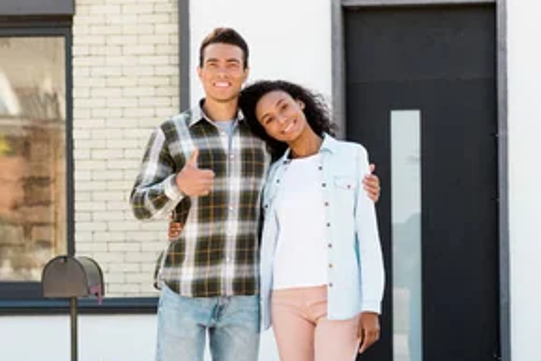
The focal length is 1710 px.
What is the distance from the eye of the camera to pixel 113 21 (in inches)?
508

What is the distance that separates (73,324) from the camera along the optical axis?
1134 centimetres

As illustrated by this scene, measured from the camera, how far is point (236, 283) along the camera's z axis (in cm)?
664

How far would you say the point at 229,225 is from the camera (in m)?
6.67

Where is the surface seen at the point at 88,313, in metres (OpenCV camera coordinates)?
(-1.34, 0.98, 12.67)

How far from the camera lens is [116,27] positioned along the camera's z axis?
508 inches

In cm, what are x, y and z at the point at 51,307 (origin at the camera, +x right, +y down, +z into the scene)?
(-162, 94, 1271)

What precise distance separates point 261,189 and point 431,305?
590 centimetres

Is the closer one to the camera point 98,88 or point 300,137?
point 300,137

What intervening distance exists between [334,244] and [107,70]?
6642 mm

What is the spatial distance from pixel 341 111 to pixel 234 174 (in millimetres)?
5863

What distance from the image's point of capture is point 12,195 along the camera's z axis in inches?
518

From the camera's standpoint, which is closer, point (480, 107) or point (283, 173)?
point (283, 173)

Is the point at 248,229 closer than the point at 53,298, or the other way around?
the point at 248,229

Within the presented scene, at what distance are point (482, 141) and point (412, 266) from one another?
105 cm

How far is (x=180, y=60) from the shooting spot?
12.7m

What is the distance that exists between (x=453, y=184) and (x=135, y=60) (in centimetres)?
255

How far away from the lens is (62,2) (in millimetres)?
12885

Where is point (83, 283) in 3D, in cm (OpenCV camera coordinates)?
(-123, 68, 1128)

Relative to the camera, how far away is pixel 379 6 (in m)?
12.5

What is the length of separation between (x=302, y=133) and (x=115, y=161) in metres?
6.34
